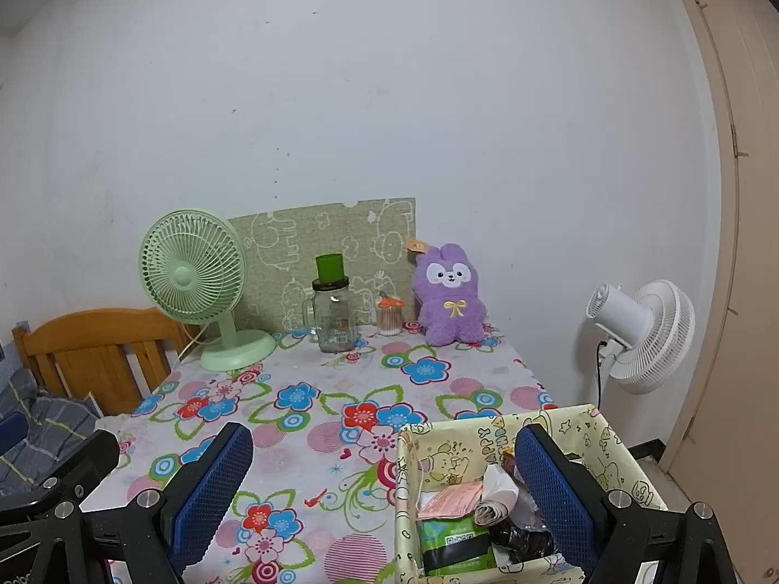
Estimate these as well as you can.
Query: To find the green desk fan at pixel (191, 262) in a copy of this photo flipped top-to-bottom, should you look on the left or right?
Result: left
Query: Which vertical edge of the frame is the closest one to the green desk fan at pixel (191, 262), left or right?
Result: left
Query: Reading the photo right to left like a line of Arabic text, do you come to the white fan at pixel (649, 326) before or after the photo's centre?
Result: before
Query: To bring the purple plush rabbit horizontally closer to the white fan at pixel (649, 326), is moving it rightward in the image the wrong way?
Result: no
